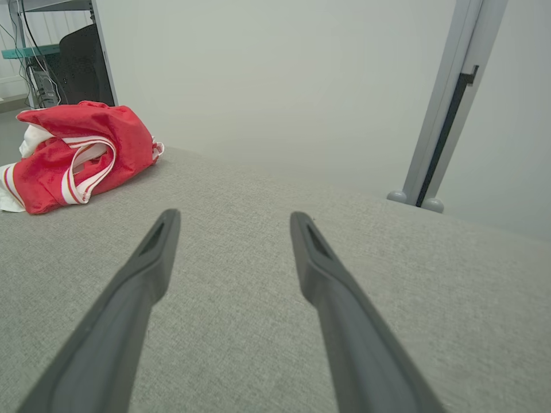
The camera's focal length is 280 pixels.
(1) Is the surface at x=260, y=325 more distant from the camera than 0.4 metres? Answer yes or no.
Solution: no
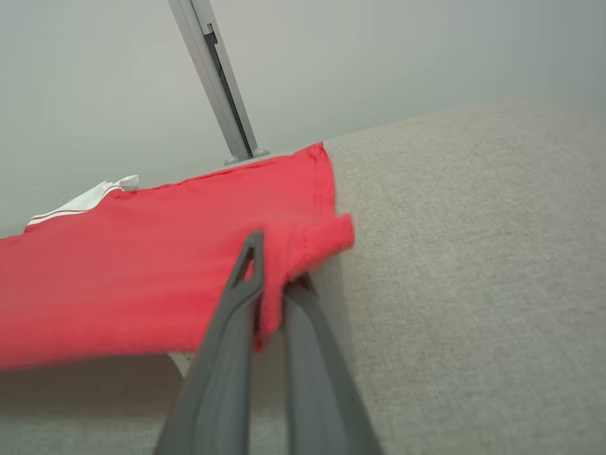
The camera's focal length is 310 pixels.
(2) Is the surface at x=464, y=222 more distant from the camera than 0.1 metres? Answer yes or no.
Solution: yes
